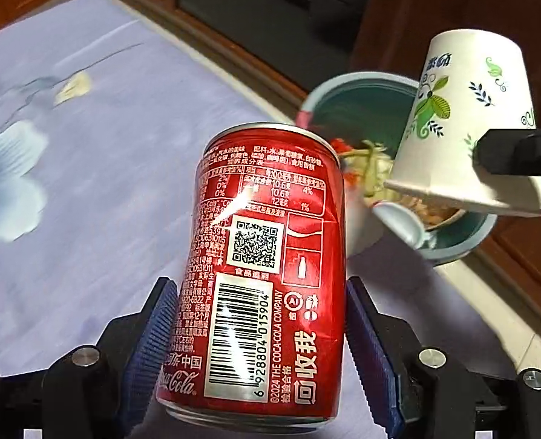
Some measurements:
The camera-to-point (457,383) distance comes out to 7 centimetres.
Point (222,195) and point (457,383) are 8 centimetres apart.
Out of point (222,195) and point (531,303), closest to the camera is point (222,195).
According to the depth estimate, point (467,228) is 37 centimetres from the camera.
